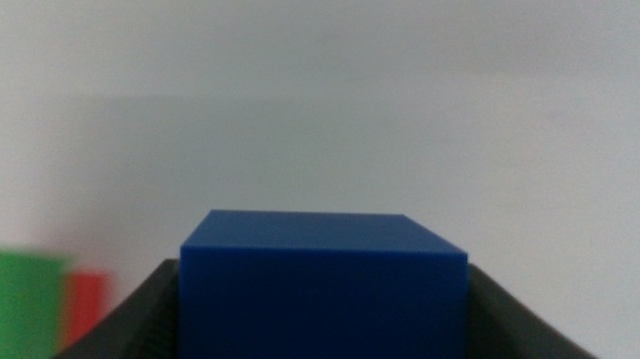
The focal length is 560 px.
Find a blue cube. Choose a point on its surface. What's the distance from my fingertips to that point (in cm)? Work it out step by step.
Where the fingertips would meet: at (309, 308), depth ≈ 11.9 cm
Blue cube: at (323, 294), depth ≈ 10.4 cm
Ahead = object depth - fingertip depth = 10.4 - 11.9 = -1.5 cm
Right of the fingertips ≈ 0.2 cm
Down from the fingertips ≈ -0.7 cm
Total distance = sqrt(ahead^2 + right^2 + down^2) = sqrt((-1.5)^2 + 0.2^2 + (-0.7)^2) = 1.7 cm
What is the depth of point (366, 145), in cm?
32.5
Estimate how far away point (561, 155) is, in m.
0.320
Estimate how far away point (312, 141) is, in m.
0.326
